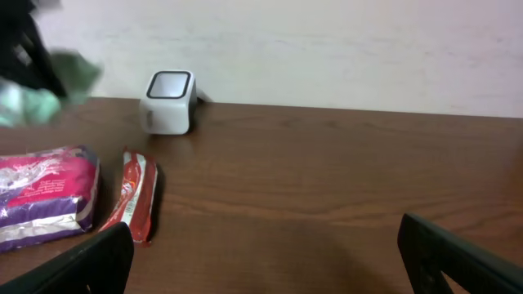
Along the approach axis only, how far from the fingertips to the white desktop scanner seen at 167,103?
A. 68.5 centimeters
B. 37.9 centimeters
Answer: B.
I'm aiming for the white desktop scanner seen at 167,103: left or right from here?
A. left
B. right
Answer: A.
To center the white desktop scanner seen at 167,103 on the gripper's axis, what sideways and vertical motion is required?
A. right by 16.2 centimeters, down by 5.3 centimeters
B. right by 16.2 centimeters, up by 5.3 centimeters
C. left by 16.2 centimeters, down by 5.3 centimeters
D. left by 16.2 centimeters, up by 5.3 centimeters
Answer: C.
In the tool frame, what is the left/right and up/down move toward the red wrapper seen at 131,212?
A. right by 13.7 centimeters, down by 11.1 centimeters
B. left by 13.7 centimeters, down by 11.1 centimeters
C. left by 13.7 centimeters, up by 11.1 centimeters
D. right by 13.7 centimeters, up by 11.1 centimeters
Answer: B.
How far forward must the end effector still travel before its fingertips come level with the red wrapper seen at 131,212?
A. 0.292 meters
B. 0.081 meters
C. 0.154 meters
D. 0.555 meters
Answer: C.
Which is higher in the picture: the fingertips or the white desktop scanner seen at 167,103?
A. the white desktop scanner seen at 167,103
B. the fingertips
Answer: A.
